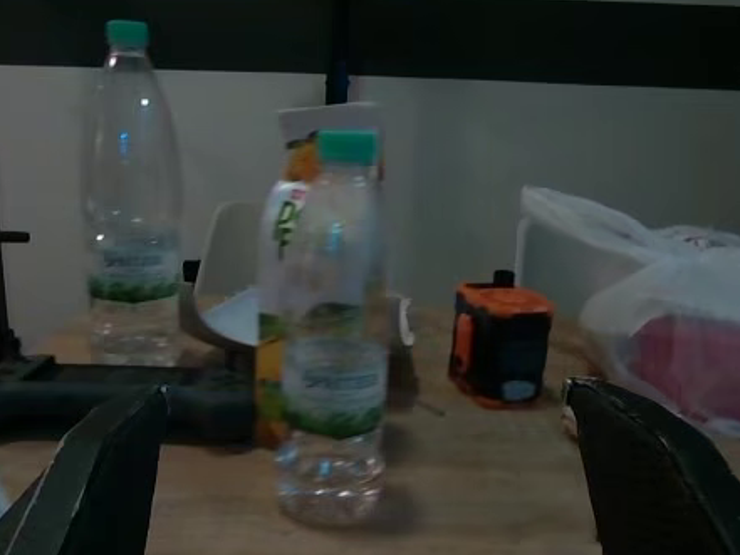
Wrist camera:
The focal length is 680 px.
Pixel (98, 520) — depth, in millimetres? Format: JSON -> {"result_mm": 76}
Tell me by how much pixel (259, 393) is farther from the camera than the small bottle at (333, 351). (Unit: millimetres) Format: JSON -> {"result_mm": 94}
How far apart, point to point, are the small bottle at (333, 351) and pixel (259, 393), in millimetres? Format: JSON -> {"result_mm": 116}
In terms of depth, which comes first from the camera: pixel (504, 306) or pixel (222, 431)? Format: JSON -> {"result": "pixel (222, 431)"}
